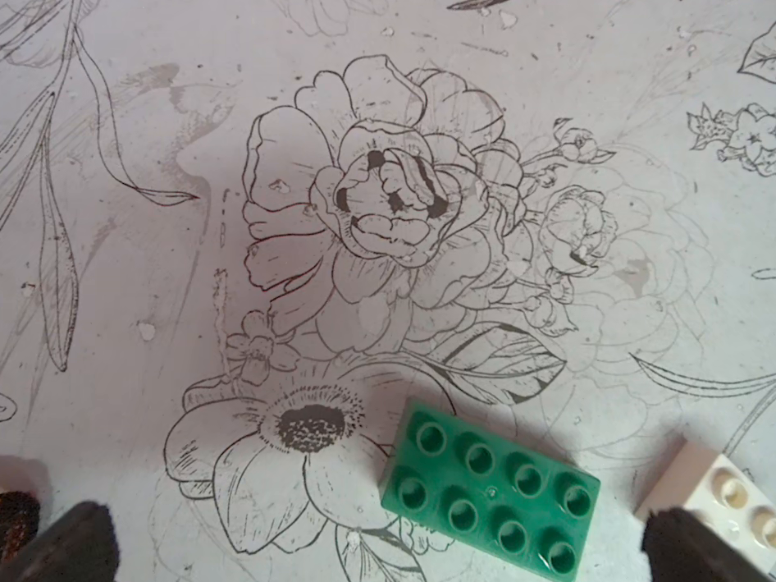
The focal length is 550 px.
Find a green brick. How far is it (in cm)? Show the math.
Pixel: (467, 483)
Edge pixels: (395, 453), (587, 534)
Size in the image = √((587 - 395)² + (534 - 453)²) = 208 px
True size ≈ 6.5 cm
Distance = focal length · true size / size in the image = 550 · 6.5 / 208 = 17.2 cm
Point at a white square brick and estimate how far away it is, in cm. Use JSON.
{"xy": [702, 483], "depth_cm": 17.6}
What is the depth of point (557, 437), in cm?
19.6
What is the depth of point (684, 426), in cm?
19.8
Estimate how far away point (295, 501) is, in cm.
18.9
